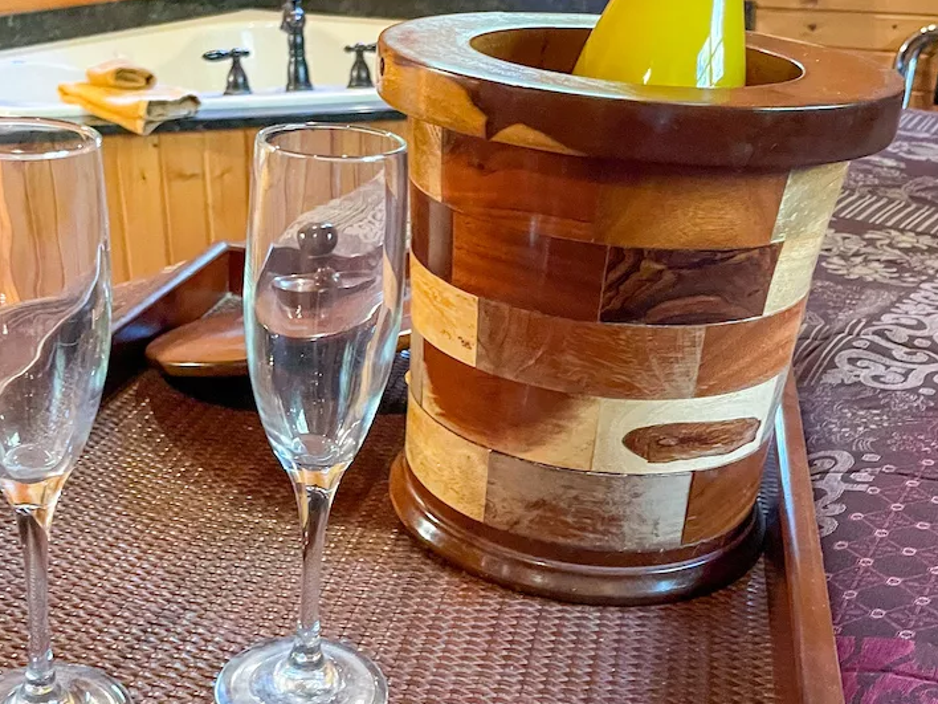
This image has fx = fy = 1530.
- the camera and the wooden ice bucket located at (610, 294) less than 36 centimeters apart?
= nope
